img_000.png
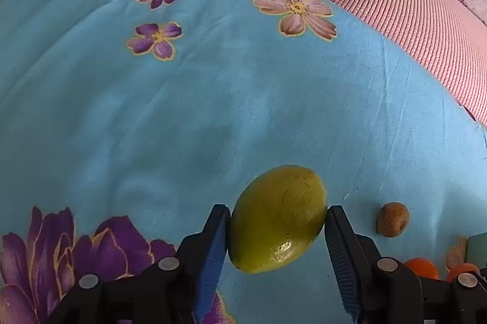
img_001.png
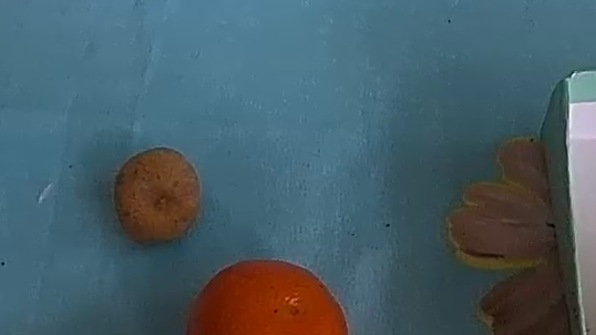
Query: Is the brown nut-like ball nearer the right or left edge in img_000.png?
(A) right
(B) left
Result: A
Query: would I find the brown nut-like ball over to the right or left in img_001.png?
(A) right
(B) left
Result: B
